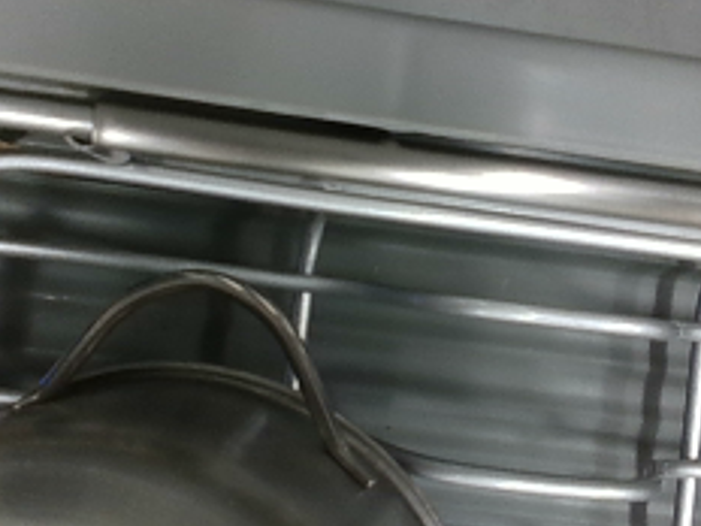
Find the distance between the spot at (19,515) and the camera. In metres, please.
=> 0.129 m
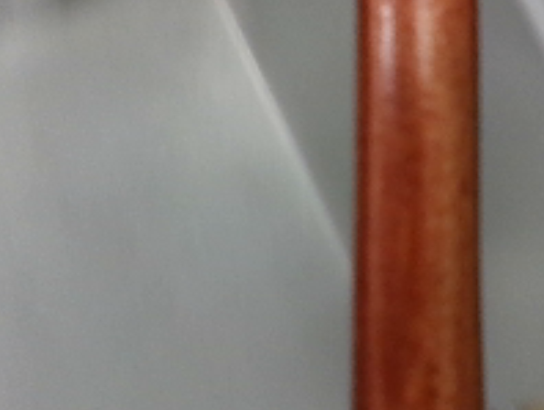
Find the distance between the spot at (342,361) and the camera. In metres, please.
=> 0.252 m
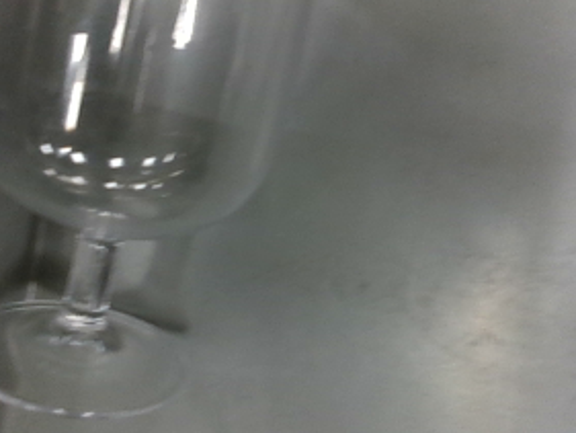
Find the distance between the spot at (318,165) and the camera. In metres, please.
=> 0.207 m
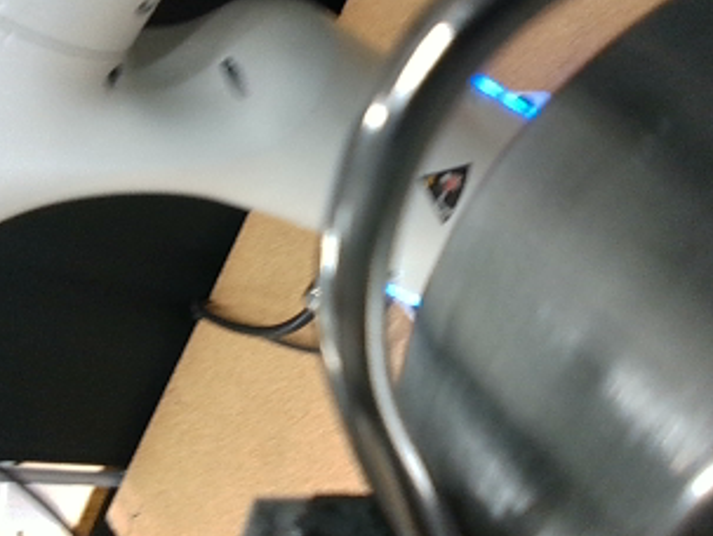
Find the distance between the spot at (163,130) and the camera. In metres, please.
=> 0.321 m
